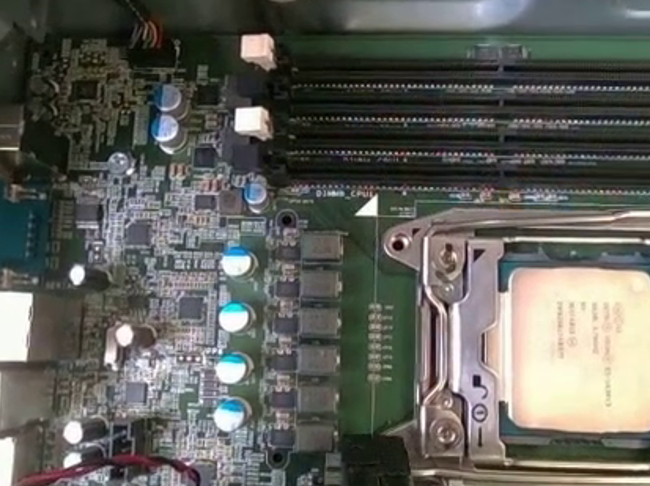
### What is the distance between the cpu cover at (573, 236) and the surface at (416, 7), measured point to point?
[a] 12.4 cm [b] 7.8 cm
[b] 7.8 cm

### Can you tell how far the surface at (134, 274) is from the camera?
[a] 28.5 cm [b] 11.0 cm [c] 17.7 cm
[c] 17.7 cm

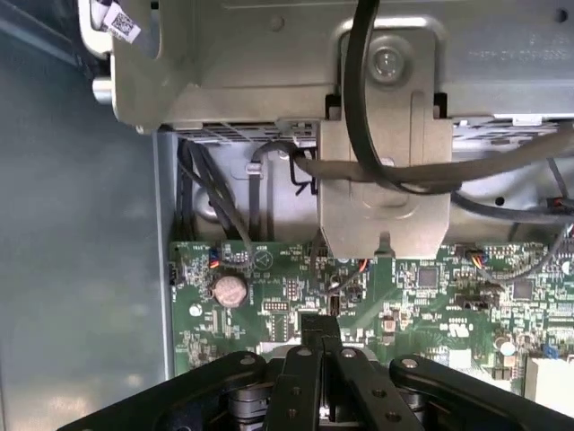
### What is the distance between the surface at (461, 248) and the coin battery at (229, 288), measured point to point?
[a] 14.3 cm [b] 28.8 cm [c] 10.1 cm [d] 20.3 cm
[a] 14.3 cm

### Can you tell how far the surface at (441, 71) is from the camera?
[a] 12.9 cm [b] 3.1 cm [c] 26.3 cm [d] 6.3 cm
[a] 12.9 cm

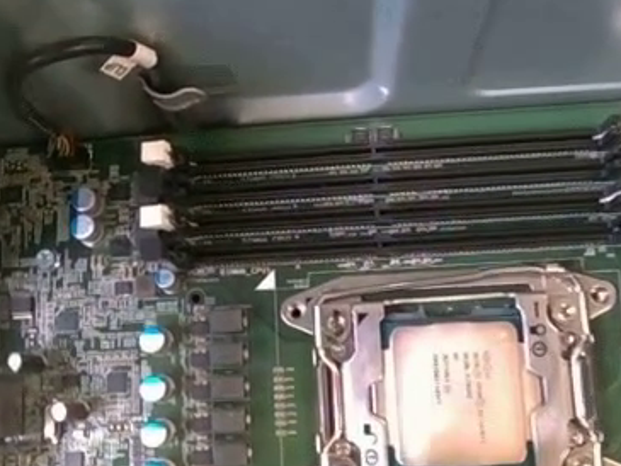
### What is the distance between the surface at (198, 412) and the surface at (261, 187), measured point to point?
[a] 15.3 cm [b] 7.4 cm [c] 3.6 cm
[b] 7.4 cm

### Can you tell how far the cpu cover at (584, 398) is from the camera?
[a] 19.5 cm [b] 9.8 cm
[a] 19.5 cm

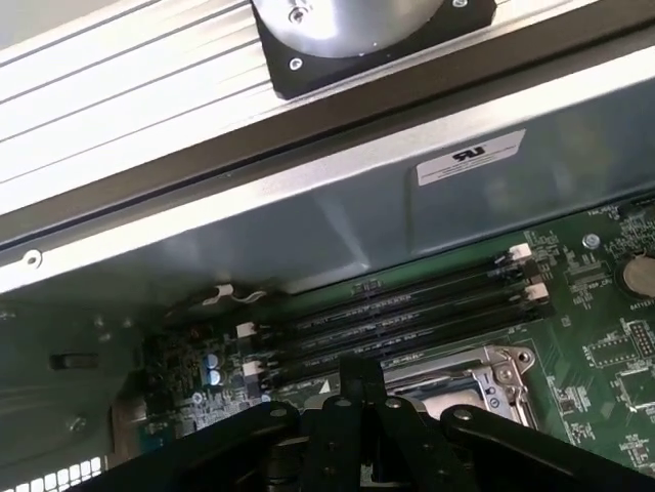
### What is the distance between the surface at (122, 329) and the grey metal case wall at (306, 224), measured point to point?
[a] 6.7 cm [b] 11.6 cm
[b] 11.6 cm

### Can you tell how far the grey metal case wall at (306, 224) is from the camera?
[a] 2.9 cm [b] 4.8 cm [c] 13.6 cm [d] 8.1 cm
[c] 13.6 cm

